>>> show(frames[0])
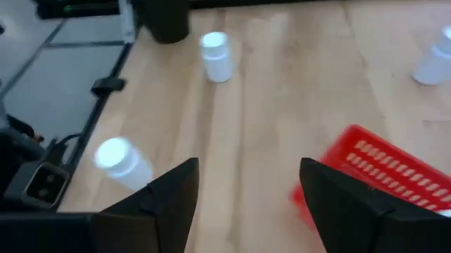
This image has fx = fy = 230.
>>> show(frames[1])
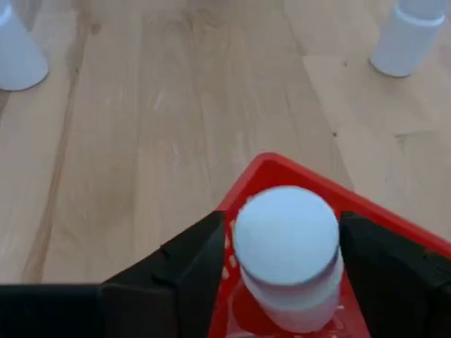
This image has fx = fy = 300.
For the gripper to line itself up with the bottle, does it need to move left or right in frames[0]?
left
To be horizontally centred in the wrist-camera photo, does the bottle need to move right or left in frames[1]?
left
